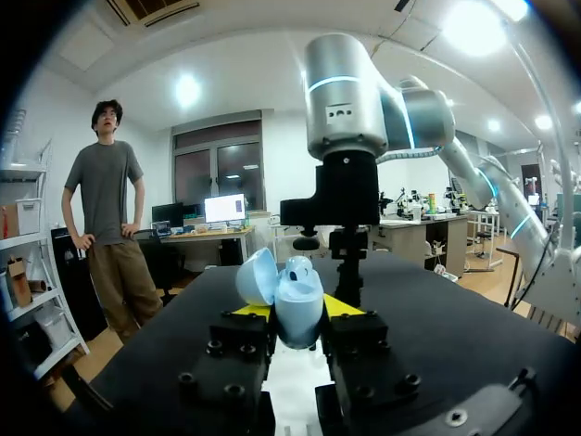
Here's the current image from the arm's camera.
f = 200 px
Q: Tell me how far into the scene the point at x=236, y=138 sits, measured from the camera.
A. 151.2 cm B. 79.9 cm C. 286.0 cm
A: C. 286.0 cm
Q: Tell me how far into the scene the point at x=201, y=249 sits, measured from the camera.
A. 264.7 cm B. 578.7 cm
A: A. 264.7 cm
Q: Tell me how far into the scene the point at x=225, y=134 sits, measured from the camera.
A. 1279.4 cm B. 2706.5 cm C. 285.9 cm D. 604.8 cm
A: C. 285.9 cm
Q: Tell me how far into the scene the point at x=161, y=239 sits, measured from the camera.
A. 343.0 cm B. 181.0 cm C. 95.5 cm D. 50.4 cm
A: B. 181.0 cm
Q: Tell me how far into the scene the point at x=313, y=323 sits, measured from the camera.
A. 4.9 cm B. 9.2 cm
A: B. 9.2 cm
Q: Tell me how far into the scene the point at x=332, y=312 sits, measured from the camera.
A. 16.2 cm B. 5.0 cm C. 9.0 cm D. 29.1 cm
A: C. 9.0 cm
